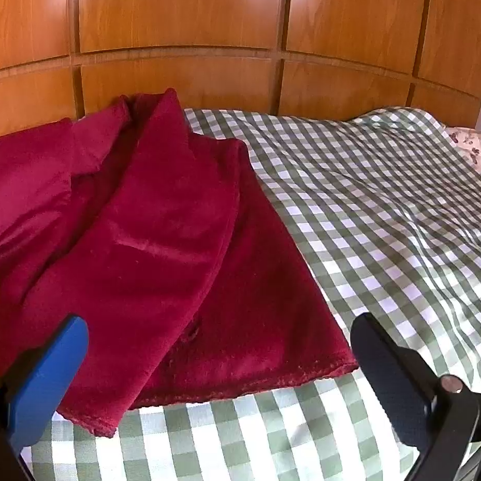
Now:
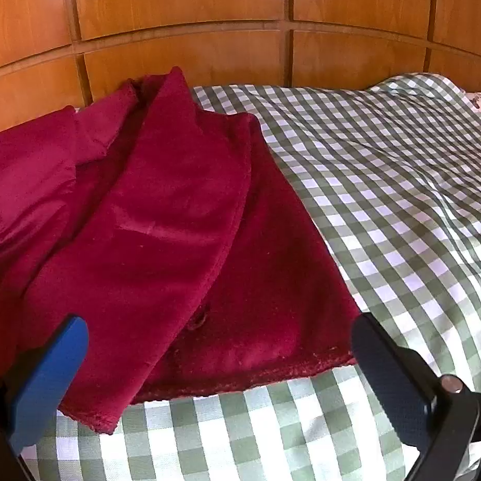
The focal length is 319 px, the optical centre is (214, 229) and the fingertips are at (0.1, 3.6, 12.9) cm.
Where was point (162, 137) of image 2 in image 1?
[156, 157]
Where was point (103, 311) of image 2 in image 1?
[101, 321]
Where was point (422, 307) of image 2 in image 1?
[396, 327]
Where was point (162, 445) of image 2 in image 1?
[157, 449]
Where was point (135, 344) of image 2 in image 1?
[133, 353]
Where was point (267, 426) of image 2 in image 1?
[256, 432]
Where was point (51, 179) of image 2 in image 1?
[47, 189]
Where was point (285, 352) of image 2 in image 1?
[272, 365]
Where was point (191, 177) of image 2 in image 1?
[184, 199]
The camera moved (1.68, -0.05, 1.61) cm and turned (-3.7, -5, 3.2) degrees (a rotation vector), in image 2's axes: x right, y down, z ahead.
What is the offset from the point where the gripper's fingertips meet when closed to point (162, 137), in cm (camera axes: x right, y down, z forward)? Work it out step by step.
In image 1: (156, 157)
Lens distortion: small
With the camera's turn undone = (156, 157) rotated by (3.7, 5, -3.2) degrees = (179, 139)
Disparity in x = 179 - 162 = 17 px
Pixels from centre = 179 - 214 = -35 px
Depth = (focal length × move right - pixels from centre × move ahead) / disparity = (319 × 1.68 - (-35) × 1.61) / 17 = (535.92 - (-56.35)) / 17 = 592.27 / 17 = 34.8 cm
Right of the camera ≈ -5.9 cm
Down from the camera ≈ -10.4 cm
Offset = (right, down, depth) - fingertips = (-5.9, -10.4, 34.8) - (0.1, 3.6, 12.9) = (-6.0, -14.0, 21.9) cm
Would closing now pinch that exact spot? no
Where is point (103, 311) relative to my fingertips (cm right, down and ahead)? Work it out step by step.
In image 1: (101, 321)
Lens distortion: significant, but it mostly cancels in the depth
With the camera's turn undone = (101, 321) rotated by (3.7, 5, -3.2) degrees = (138, 302)
Disparity in x = 138 - 103 = 35 px
Pixels from centre = 138 - 214 = -76 px
Depth = (focal length × move right - pixels from centre × move ahead) / disparity = (319 × 1.68 - (-76) × 1.61) / 35 = (535.92 - (-122.36)) / 35 = 658.28 / 35 = 18.8 cm
Right of the camera ≈ -7.0 cm
Down from the camera ≈ 5.2 cm
Offset = (right, down, depth) - fingertips = (-7.0, 5.2, 18.8) - (0.1, 3.6, 12.9) = (-7.1, 1.6, 5.9) cm
Would closing now pinch that exact spot? no
